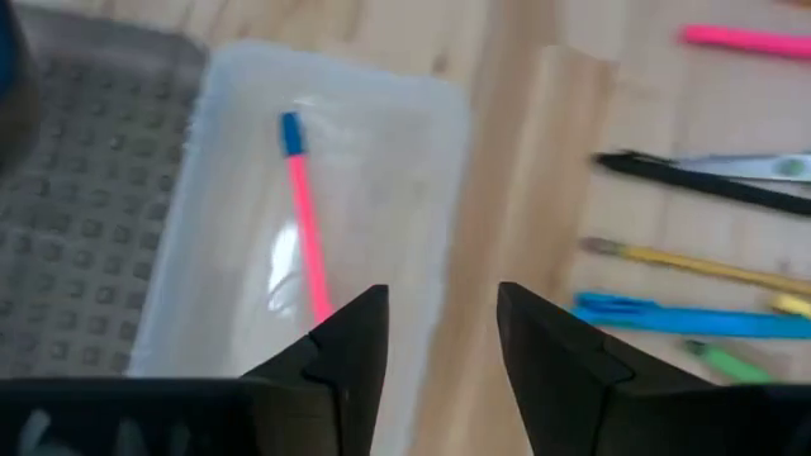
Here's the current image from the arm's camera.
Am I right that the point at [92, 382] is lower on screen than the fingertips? yes
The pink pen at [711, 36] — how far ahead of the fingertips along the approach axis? 17.3 centimetres
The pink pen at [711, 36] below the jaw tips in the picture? no
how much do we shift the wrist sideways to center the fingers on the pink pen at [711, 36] right 17.1 centimetres
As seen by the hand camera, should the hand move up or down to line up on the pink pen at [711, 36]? up
